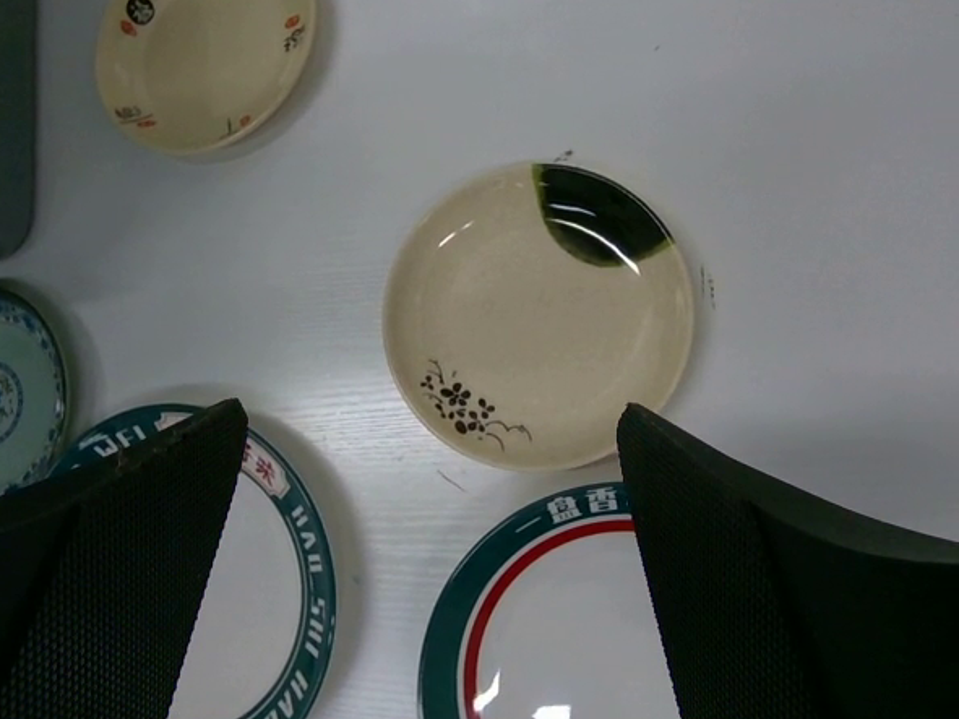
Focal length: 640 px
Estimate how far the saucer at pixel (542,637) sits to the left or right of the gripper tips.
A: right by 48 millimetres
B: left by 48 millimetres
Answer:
A
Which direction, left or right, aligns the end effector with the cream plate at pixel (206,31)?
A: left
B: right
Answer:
A
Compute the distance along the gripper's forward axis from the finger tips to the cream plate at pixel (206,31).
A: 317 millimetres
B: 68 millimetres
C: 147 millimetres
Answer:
A
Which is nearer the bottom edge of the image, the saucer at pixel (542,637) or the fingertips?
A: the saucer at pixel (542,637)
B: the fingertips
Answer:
A
